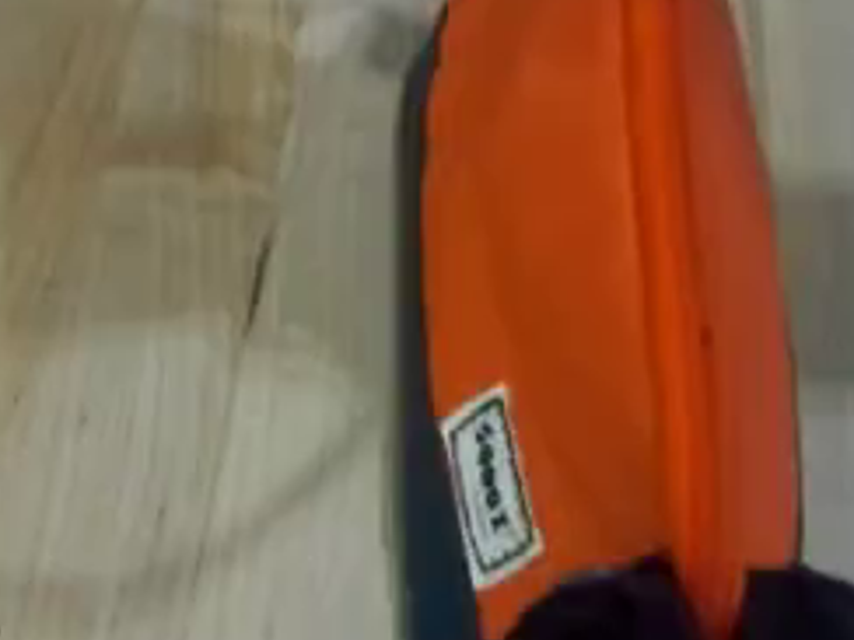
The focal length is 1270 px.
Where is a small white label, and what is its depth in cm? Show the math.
Pixel: (495, 487)
Edges: (472, 401), (509, 579)
Size in the image = sqrt((509 - 472)^2 + (579 - 401)^2) = 182 px
Physical size: about 3.3 cm
Distance from the camera = focal length * physical size / size in the image = 1270 * 3.3 / 182 = 23.0 cm
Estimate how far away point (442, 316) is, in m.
0.248
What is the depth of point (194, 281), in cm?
31.9
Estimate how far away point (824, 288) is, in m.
0.338
